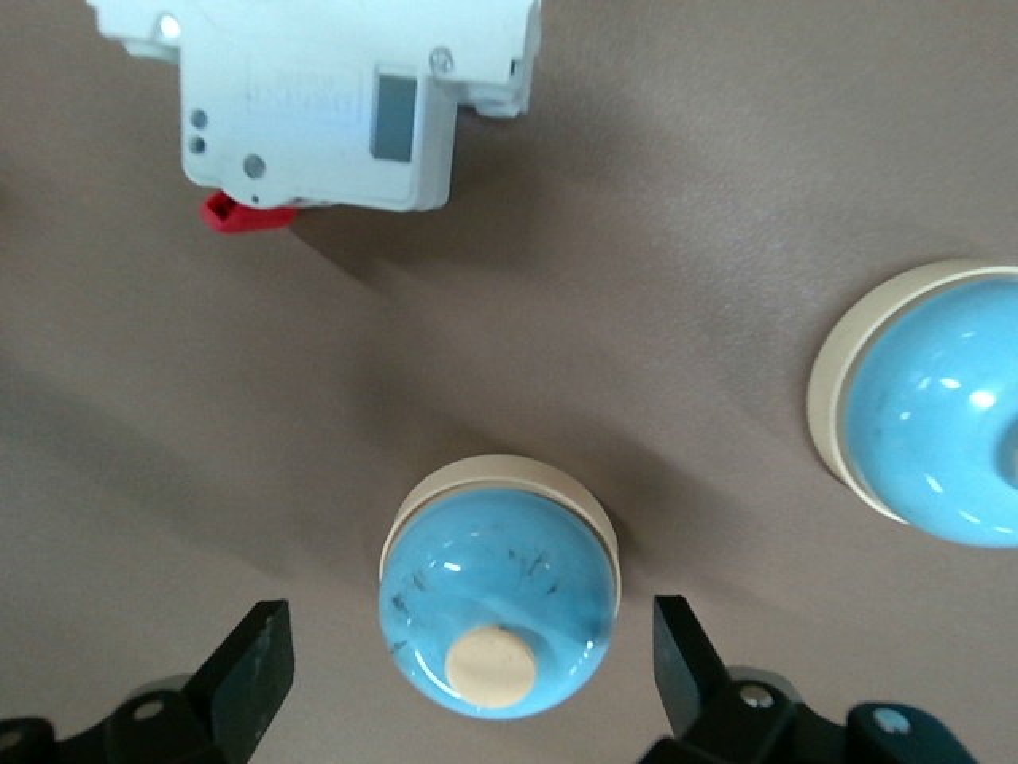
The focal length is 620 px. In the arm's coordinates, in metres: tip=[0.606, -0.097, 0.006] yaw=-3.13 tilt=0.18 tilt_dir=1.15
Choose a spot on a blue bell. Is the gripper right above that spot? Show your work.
Blue bell: at (498, 588)
Going straight down, the gripper lands at: (472, 608)
Offset right in the picture ≈ 0.009 m
Offset up in the picture ≈ 0.024 m
Picture right, in the arm's axes = (cos(yaw), sin(yaw)) = (cos(-3.13), sin(-3.13)) = (-1.000, -0.012)
Picture up, in the arm's axes = (-sin(yaw), cos(yaw)) = (0.012, -1.000)
Move = offset right × picture right + offset up × picture up = 0.009 × (-1.000, -0.012) + 0.024 × (0.012, -1.000) = (-0.009, -0.024) m
Target = tip + move = (0.606, -0.097) + (-0.009, -0.024) = (0.597, -0.121) m
Distance to move = √((-0.009)² + (-0.024)²) = 0.026 m
Lined up (within 0.02 m)? 0.026 ≥ 0.02, so no
